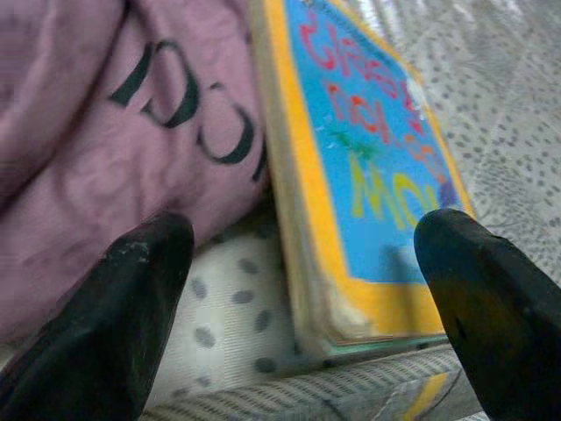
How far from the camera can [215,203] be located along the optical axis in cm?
10.9

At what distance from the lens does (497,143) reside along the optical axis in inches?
10.46

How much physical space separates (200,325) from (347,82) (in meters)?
0.118

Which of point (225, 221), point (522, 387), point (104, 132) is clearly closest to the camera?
point (522, 387)

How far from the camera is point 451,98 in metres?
0.268

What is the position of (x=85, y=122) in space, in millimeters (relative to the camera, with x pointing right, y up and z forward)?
(-52, 23, 96)

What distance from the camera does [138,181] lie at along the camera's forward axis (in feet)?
0.303

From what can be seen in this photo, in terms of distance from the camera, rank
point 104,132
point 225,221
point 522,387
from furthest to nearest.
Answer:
point 225,221, point 104,132, point 522,387

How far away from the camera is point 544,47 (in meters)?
0.403

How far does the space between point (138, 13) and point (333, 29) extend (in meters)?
0.100

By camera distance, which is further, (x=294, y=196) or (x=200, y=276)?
(x=200, y=276)

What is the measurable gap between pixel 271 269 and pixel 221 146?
0.055 metres

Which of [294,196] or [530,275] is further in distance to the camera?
[294,196]

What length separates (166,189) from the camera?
96 millimetres

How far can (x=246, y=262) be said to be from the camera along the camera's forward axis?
0.448 feet

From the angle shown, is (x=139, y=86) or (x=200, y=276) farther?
(x=200, y=276)

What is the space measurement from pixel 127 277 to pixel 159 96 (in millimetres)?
62

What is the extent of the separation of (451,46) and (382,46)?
4.54 inches

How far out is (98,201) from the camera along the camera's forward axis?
3.33 inches

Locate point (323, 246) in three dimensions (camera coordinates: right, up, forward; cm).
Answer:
(1.2, -1.1, 10.0)

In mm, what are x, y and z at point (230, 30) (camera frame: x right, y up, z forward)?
(-19, 67, 134)

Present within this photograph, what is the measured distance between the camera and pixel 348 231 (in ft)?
0.362

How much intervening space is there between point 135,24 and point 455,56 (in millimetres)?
279
